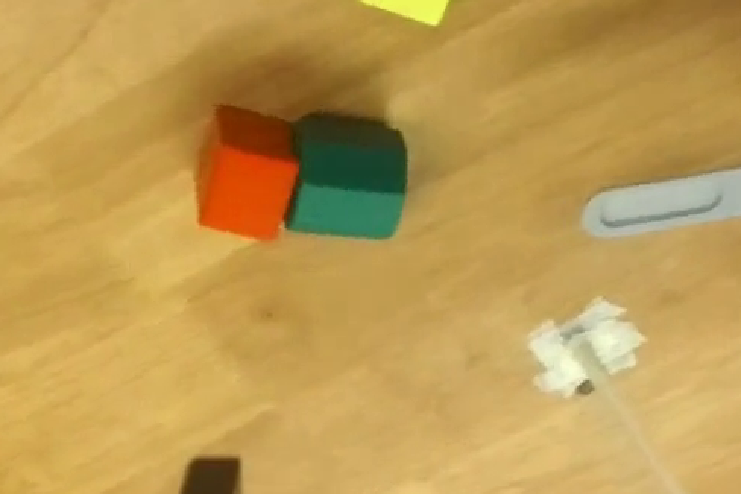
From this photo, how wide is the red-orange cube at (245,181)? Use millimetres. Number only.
33
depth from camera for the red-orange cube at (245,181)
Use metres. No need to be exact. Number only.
0.38
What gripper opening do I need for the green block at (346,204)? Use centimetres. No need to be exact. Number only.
4
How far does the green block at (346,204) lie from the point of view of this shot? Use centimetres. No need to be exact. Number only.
38
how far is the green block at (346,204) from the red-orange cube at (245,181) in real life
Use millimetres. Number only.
36
